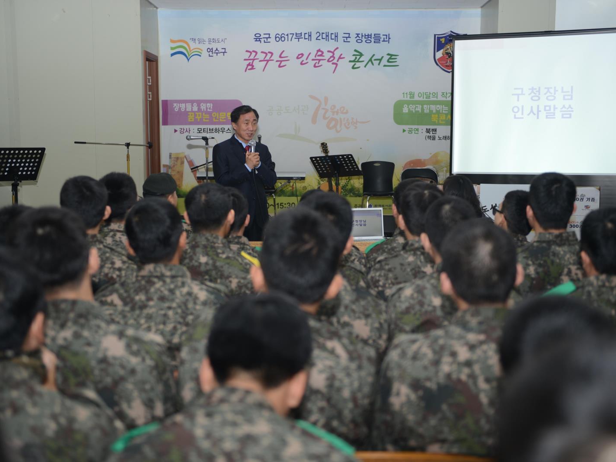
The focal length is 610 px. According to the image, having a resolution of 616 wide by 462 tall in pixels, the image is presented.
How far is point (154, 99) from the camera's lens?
291 inches

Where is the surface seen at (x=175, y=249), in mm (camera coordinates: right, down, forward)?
(-465, 63, 2114)

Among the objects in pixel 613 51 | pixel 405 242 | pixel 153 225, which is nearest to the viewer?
pixel 153 225

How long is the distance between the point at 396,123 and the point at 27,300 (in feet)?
22.0

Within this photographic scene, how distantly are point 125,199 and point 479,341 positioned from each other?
248 cm

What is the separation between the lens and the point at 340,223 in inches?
100.0

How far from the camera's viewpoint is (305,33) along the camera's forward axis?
741 cm

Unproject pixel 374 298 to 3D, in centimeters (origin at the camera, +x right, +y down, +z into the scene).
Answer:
(23, 23, 207)

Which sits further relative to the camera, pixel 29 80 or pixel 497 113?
pixel 29 80

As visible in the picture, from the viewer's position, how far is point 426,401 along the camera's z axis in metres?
1.40

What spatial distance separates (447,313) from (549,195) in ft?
3.92

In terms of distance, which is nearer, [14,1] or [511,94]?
[511,94]

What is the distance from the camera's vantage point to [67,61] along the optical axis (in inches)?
272

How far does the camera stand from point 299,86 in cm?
745

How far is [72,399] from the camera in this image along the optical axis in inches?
44.4

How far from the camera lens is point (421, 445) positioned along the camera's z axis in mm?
1423

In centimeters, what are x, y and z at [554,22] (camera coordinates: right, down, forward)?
(266, -225, 655)

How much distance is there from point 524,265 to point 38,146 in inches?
233

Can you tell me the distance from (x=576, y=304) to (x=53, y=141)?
6916 millimetres

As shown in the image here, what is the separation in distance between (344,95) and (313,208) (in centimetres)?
515

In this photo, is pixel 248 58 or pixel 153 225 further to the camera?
pixel 248 58

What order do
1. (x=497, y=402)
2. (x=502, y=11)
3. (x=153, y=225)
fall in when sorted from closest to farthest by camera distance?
1. (x=497, y=402)
2. (x=153, y=225)
3. (x=502, y=11)

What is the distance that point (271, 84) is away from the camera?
7.43m
